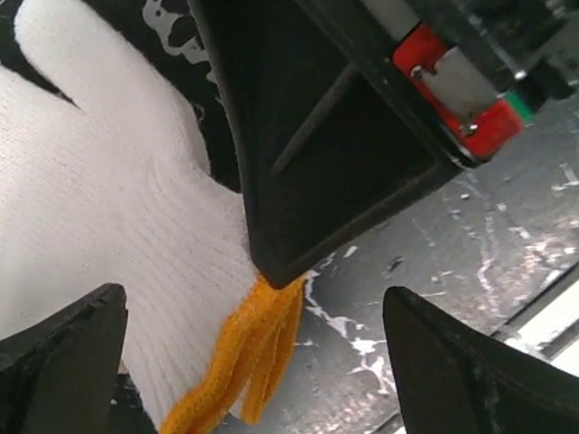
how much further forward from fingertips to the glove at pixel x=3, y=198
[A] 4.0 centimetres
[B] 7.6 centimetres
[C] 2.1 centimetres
[B]

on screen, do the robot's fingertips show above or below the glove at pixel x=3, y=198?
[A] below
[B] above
[A]

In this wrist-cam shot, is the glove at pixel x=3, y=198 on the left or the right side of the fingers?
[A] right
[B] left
[B]

